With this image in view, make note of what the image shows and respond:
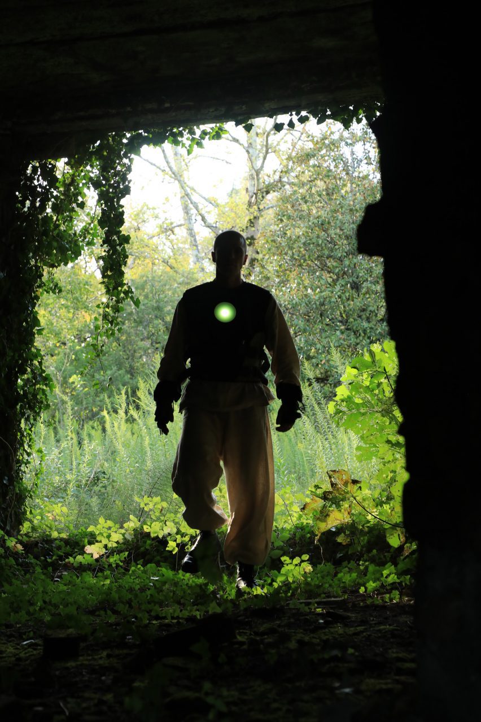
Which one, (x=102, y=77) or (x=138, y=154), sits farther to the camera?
(x=138, y=154)

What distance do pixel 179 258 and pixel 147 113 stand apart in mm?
17714

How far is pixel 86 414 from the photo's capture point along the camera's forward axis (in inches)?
619

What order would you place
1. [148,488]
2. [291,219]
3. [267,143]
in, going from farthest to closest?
1. [267,143]
2. [291,219]
3. [148,488]

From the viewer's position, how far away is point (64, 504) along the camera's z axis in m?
7.14

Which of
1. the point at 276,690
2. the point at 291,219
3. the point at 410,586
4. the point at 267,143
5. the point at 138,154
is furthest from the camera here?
the point at 267,143

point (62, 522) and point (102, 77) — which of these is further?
point (62, 522)

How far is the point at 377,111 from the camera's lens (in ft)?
17.1

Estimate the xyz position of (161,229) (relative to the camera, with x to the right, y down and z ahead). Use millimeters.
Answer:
(-2608, -4334, 22891)

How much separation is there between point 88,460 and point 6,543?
9.38 feet

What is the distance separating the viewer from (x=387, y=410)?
4.34m

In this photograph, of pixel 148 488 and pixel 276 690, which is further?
pixel 148 488

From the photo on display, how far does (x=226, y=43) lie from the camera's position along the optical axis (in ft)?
13.9

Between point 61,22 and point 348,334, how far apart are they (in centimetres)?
897

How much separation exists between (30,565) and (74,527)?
1.29 meters

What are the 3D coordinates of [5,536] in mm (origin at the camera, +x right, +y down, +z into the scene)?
(-1711, 1280, 5066)

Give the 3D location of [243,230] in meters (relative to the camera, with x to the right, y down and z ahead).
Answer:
(0.07, -3.39, 18.05)

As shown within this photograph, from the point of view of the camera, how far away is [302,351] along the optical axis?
41.7 ft

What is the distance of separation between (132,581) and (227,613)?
153cm

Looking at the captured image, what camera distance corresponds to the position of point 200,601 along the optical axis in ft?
11.2

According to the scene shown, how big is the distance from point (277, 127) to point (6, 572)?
3.70 meters

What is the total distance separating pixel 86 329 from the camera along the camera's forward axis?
17781 mm

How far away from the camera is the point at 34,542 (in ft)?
19.3
